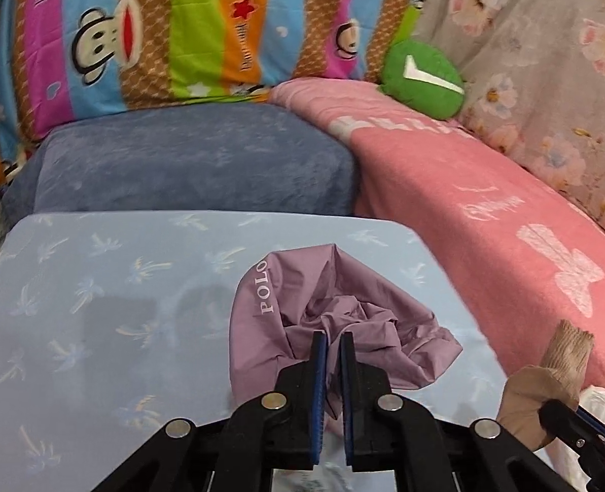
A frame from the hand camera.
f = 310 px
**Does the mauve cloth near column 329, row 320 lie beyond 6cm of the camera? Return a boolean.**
True

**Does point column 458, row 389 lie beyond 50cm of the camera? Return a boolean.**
False

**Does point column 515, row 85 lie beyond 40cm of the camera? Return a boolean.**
True

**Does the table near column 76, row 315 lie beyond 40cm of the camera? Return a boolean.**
False

